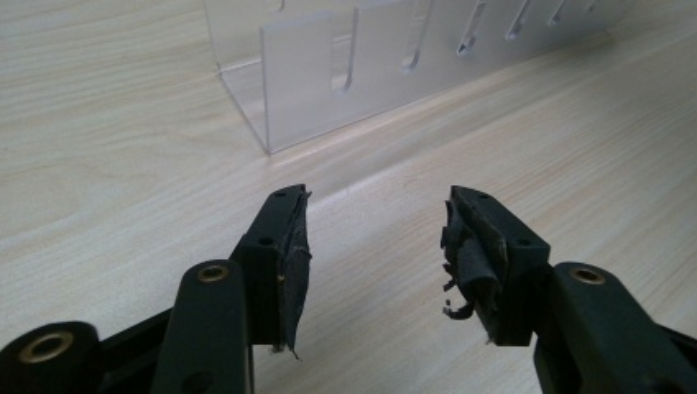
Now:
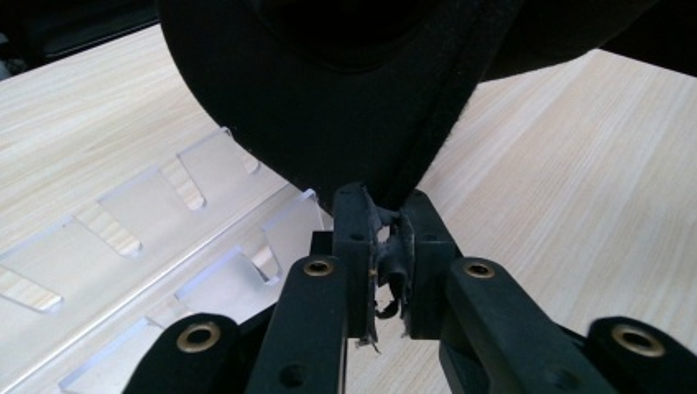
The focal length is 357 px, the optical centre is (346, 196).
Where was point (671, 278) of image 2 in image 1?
out of view
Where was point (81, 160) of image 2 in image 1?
out of view
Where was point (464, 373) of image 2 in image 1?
on the gripper
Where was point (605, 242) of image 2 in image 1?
out of view
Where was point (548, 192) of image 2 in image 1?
out of view
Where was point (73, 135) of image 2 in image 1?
out of view
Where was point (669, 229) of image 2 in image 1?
out of view
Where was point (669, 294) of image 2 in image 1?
out of view
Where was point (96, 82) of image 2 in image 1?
out of view
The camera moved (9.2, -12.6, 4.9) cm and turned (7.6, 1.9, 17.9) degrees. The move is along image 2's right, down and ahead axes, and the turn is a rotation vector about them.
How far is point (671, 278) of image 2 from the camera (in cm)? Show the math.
In image 1: out of view, so can't triangulate
Depth: about 20.2 cm
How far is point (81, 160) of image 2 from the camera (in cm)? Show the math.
In image 1: out of view, so can't triangulate
Depth: about 27.2 cm
